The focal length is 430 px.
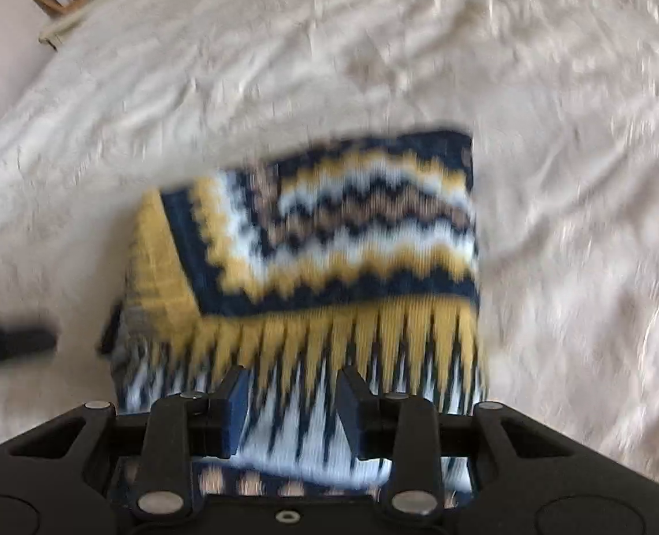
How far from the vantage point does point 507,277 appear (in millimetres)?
242

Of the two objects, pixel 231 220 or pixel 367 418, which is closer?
pixel 367 418

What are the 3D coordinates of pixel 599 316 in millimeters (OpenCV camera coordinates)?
(157, 27, 214)

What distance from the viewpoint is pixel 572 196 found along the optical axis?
254 millimetres

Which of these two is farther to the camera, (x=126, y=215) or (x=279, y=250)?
(x=126, y=215)

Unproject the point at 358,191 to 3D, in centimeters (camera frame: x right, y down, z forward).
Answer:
(1.7, -4.3, 24.3)

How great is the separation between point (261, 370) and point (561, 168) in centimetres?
23.7

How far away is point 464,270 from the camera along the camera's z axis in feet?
0.692

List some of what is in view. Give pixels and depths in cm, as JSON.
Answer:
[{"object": "nightstand", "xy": [64, 25], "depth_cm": 116.4}, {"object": "bedspread", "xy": [574, 129], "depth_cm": 27.5}]

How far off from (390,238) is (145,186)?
0.246 meters

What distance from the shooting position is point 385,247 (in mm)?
221

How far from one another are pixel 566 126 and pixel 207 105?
33.0cm

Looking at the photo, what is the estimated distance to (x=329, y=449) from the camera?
0.604 ft

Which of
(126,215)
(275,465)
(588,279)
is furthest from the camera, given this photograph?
(126,215)

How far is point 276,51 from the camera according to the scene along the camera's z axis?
430 mm

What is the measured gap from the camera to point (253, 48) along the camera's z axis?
44.9 centimetres

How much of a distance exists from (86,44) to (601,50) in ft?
2.659

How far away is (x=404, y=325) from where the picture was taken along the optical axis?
0.199 metres
